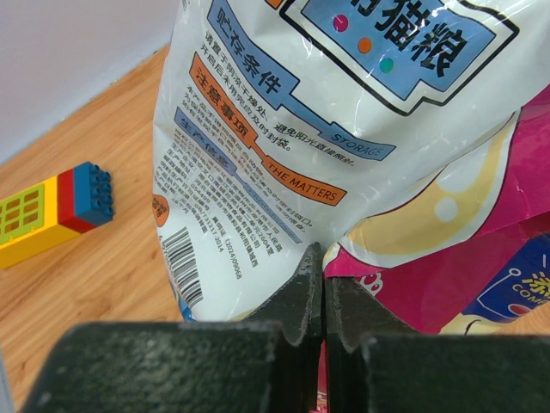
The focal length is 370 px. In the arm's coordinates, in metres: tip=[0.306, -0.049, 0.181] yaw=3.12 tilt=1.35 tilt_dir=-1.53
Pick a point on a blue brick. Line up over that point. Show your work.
Blue brick: at (92, 197)
Where the gripper would land: (324, 253)
Error right in the image ≈ -0.289 m
Error up in the image ≈ 0.128 m
Image right, in the arm's axes = (cos(yaw), sin(yaw)) = (cos(3.12), sin(3.12)) = (-1.000, 0.022)
Image up, in the arm's axes = (-sin(yaw), cos(yaw)) = (-0.022, -1.000)
Move = error right * image right + error up * image up = -0.289 * (-1.000, 0.022) + 0.128 * (-0.022, -1.000) = (0.286, -0.134) m
Goal = tip + move = (0.306, -0.049) + (0.286, -0.134) = (0.592, -0.183) m
Length of the move = sqrt(0.286^2 + (-0.134)^2) = 0.316 m
Lined up to begin with (within 0.02 m)? 0.316 >= 0.02, so no
